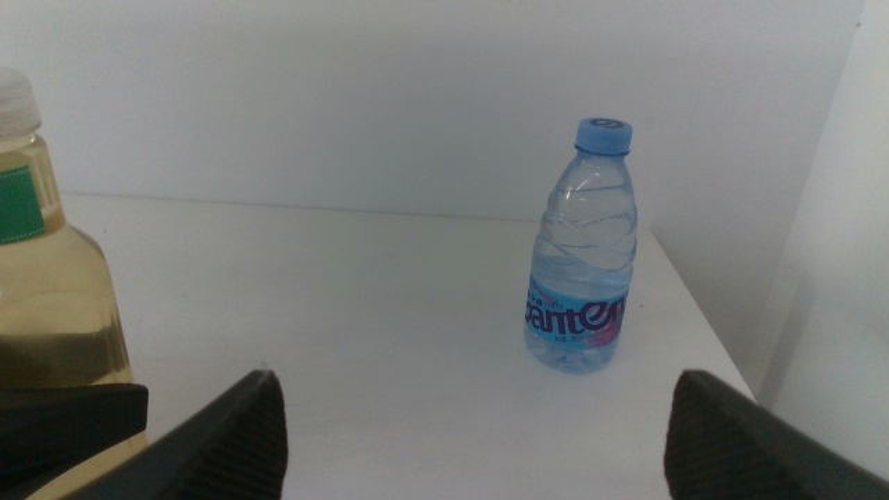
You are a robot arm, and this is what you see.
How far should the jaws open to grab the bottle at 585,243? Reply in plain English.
Maybe 5.8 cm.
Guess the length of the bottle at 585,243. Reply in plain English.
I'd put the bottle at 585,243 at 16.1 cm.
